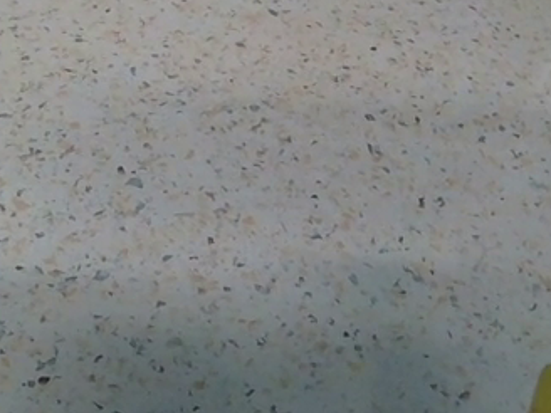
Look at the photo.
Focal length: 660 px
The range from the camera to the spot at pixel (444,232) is 22 centimetres.
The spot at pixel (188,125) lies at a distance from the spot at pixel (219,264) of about 6 centimetres.
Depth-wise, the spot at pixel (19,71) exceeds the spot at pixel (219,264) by 3 centimetres.
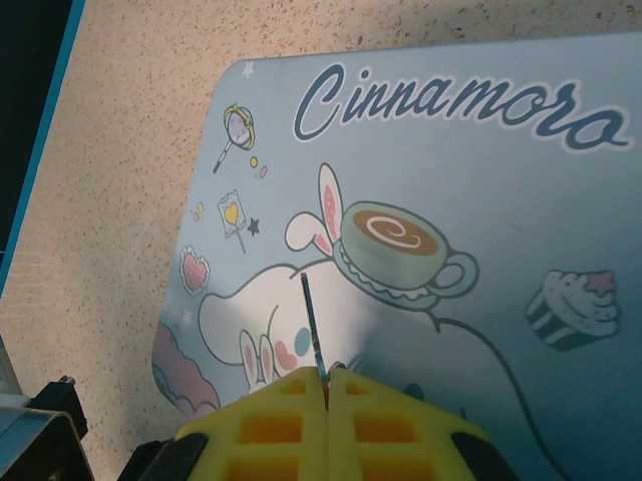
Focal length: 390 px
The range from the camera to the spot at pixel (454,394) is 8 centimetres.
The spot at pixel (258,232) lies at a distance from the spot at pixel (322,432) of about 8 centimetres.
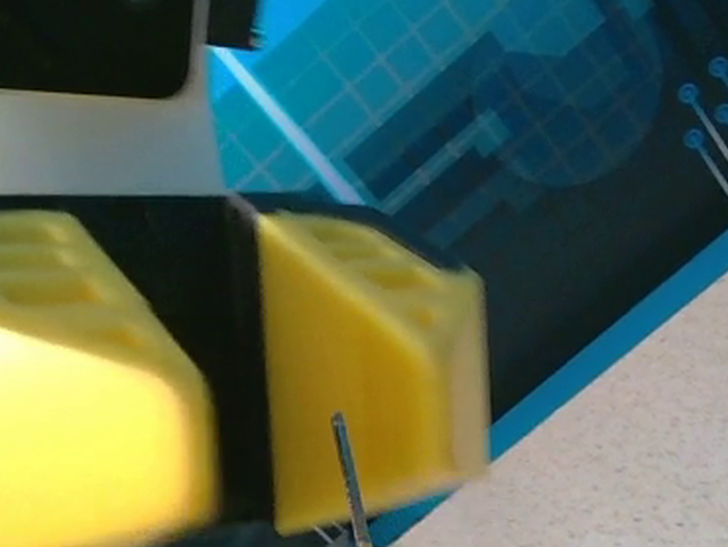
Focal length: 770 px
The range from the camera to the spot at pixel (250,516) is 15 centimetres.
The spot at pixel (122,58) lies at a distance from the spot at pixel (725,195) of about 75 centimetres.
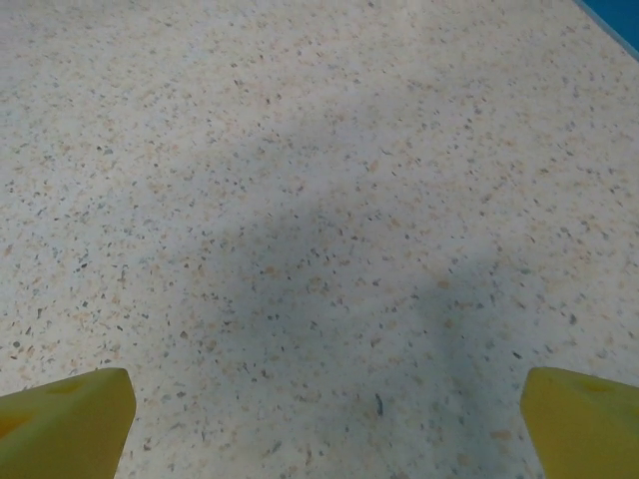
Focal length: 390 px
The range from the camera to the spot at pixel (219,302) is 17 centimetres.
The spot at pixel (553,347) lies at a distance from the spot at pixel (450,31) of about 19 centimetres.
